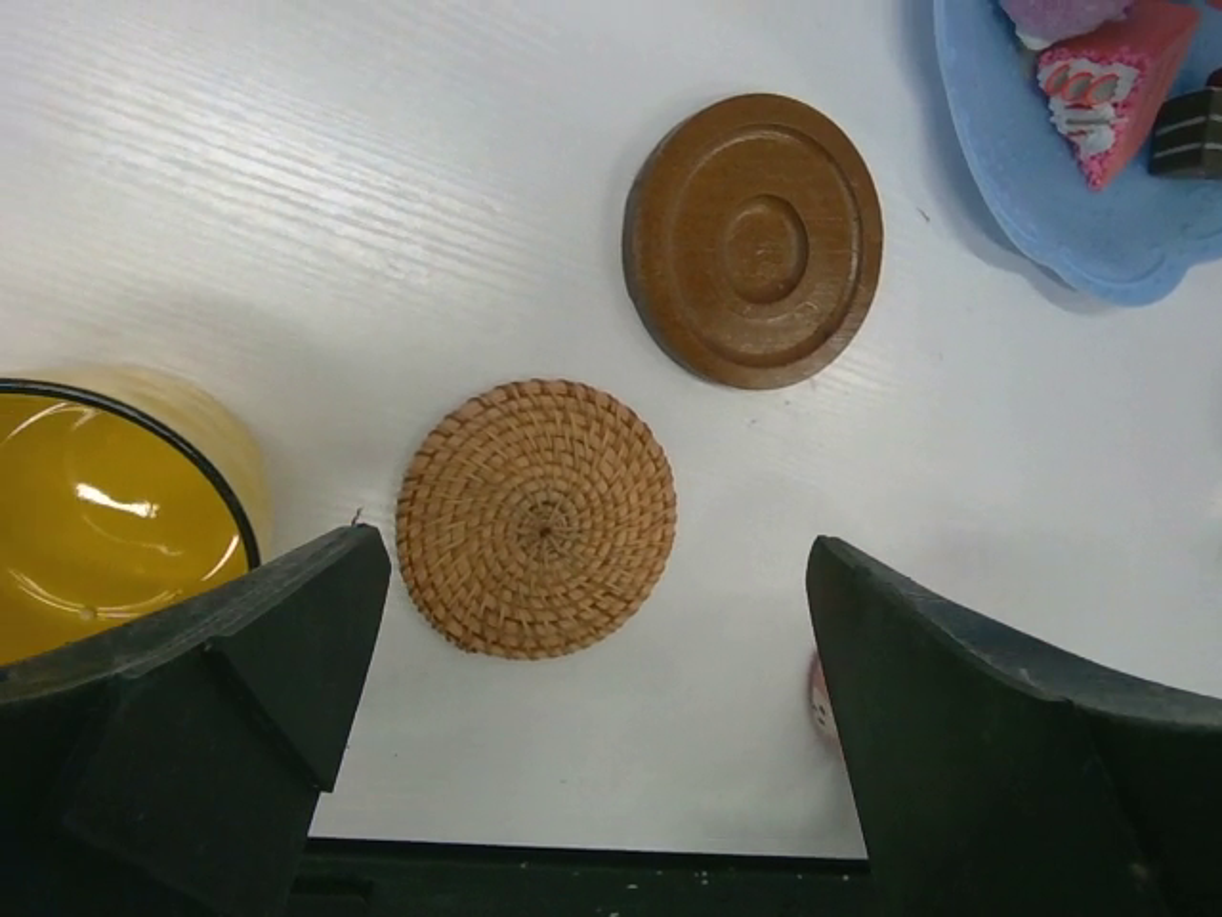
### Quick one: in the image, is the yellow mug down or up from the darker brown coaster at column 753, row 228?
Down.

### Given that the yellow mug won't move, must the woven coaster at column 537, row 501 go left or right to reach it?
Left.

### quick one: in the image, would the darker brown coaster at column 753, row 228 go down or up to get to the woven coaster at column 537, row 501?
Down.

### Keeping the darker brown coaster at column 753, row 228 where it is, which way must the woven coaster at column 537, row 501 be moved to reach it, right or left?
Right.

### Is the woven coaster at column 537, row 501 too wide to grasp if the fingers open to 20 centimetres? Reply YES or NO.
NO.

